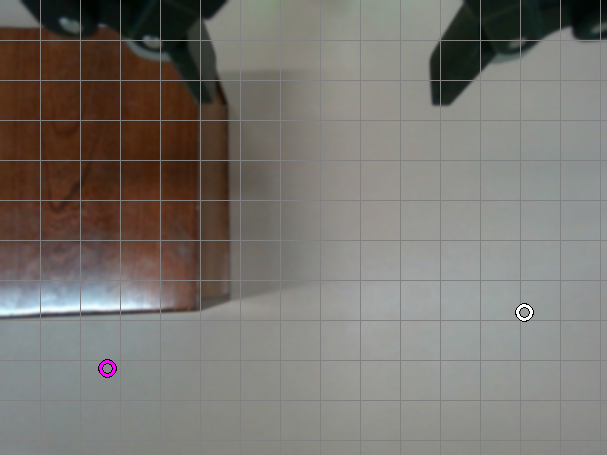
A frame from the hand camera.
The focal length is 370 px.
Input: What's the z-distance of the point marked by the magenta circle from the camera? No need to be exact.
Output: 582 mm.
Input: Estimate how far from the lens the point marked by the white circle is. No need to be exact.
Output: 608 mm.
